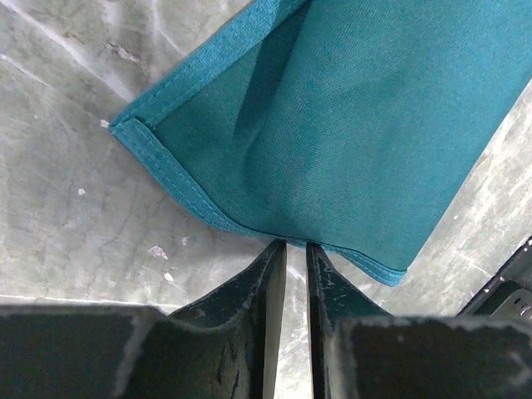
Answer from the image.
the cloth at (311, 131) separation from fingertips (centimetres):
5.9
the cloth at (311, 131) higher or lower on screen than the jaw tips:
higher
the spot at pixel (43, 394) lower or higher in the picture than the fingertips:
lower
